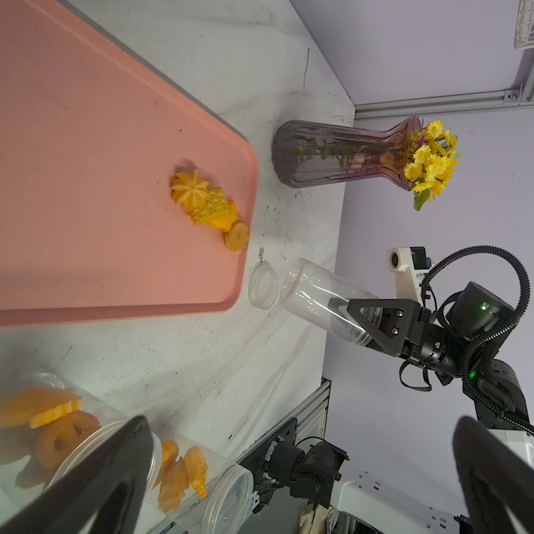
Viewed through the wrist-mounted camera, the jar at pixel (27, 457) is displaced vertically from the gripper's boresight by 0.104 m down.
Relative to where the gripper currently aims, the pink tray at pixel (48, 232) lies 0.202 m left and 0.003 m up.
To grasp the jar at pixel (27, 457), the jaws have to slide left.
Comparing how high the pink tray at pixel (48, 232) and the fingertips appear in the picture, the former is higher.
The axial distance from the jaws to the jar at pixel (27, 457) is 0.057 m.
